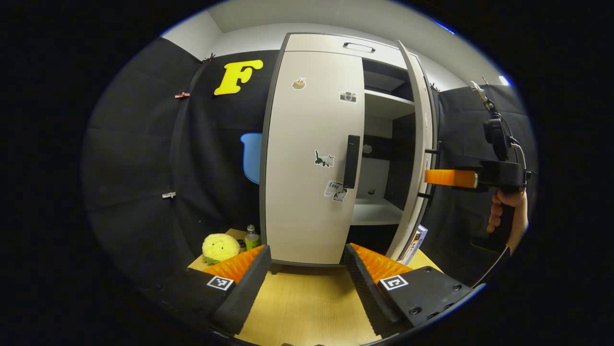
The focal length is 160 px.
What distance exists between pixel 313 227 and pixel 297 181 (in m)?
0.160

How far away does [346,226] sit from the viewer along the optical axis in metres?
0.416

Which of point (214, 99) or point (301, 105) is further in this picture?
point (214, 99)

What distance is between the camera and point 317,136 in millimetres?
381

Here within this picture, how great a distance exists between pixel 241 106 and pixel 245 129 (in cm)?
15.8

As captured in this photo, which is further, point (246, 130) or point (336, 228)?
point (246, 130)

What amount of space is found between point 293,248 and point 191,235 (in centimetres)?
86.2

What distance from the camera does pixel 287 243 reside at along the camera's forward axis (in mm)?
440

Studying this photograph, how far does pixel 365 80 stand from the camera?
515mm

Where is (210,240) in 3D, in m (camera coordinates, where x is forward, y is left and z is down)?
(0.510, 0.415, 0.326)

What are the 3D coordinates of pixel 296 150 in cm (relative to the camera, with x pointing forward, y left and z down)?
(38.9, 2.5, -7.1)

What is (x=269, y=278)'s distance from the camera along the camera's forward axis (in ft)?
1.535

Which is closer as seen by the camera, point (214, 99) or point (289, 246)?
point (289, 246)

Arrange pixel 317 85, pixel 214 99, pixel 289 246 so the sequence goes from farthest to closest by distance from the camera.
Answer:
pixel 214 99 > pixel 289 246 > pixel 317 85

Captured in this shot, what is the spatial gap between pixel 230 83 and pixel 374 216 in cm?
106.4

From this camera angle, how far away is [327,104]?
36.7cm

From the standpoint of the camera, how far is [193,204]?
0.769 metres

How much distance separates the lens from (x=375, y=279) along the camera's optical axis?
0.073m

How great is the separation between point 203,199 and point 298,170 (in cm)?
75.4

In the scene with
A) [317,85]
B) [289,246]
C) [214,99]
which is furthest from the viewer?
[214,99]

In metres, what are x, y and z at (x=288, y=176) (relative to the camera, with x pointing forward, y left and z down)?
(0.402, 0.047, 0.006)

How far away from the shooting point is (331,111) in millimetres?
369

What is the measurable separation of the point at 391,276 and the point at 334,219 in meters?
0.350
